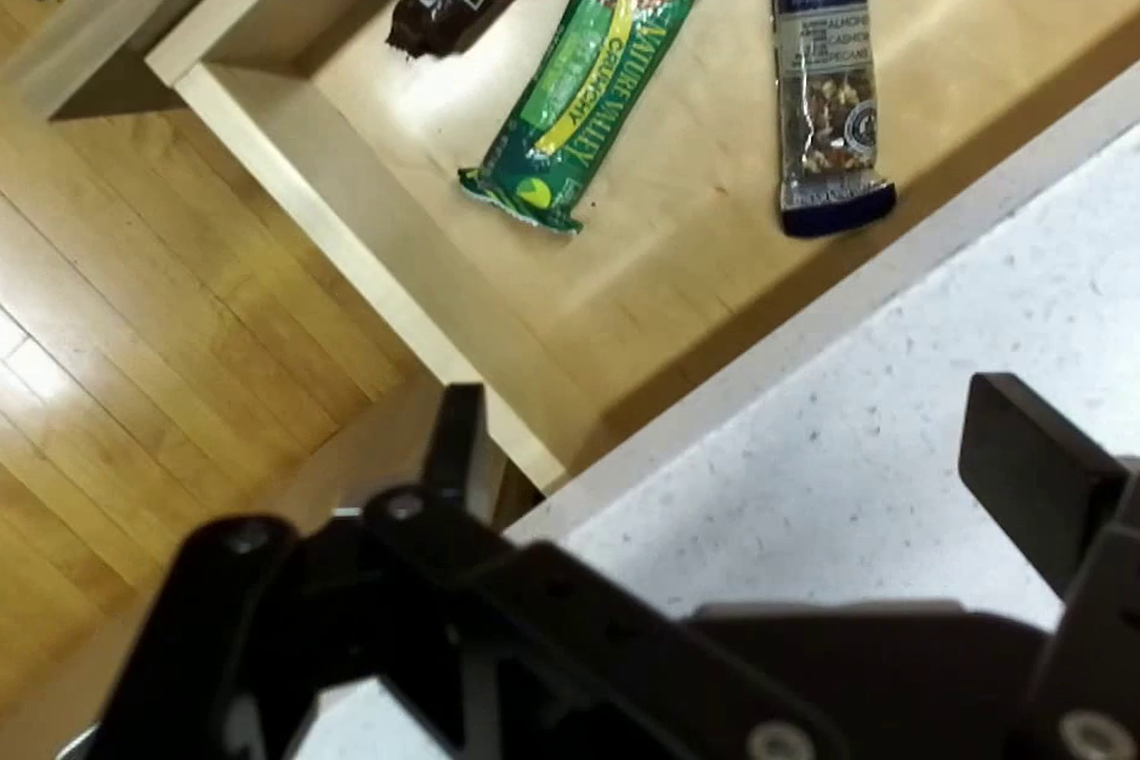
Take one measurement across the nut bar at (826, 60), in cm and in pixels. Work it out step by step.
Physical size ≈ 3.6 cm
Endpoints: (776, 63), (872, 58)
Size in the image = sqrt((872 - 776)^2 + (63 - 58)^2) = 96 px
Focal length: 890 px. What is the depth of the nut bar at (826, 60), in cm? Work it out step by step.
Depth = focal length * physical size / size in the image = 890 * 3.6 / 96 = 33.4 cm
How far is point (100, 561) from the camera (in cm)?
125.0
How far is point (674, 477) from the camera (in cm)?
24.2
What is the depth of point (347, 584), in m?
0.105
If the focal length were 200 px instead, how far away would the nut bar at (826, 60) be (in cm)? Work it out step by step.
Depth = focal length * physical size / size in the image = 200 * 3.6 / 96 = 7.5 cm
